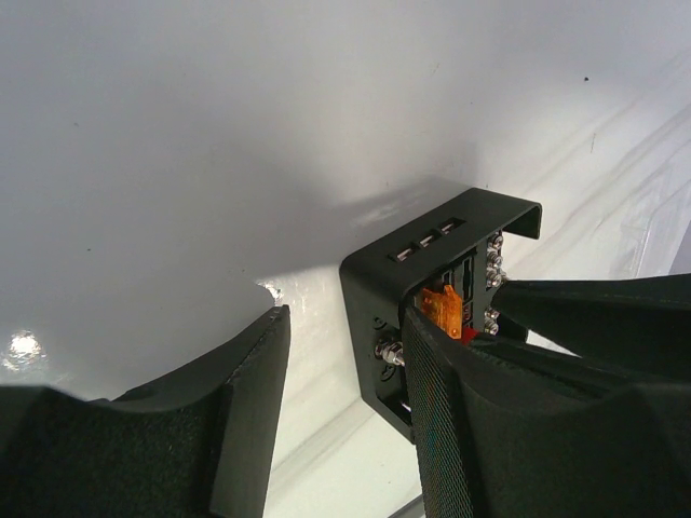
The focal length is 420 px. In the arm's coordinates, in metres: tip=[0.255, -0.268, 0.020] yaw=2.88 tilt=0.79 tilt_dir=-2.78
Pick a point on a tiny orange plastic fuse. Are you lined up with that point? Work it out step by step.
Tiny orange plastic fuse: pixel (443, 308)
Going straight down, the gripper lands at: (308, 297)
Offset right in the picture ~ 0.038 m
Offset up in the picture ~ -0.004 m
Picture right, in the arm's axes = (cos(yaw), sin(yaw)) = (cos(2.88), sin(2.88)) = (-0.966, 0.259)
Picture up, in the arm's axes = (-sin(yaw), cos(yaw)) = (-0.259, -0.966)
Move = offset right * picture right + offset up * picture up = 0.038 * (-0.966, 0.259) + (-0.004) * (-0.259, -0.966) = (-0.036, 0.014) m
New position = tip + move = (0.255, -0.268) + (-0.036, 0.014) = (0.219, -0.254) m
Length of the move = sqrt((-0.036)**2 + 0.014**2) = 0.039 m
Lined up (within 0.02 m)? 0.039 >= 0.02, so no
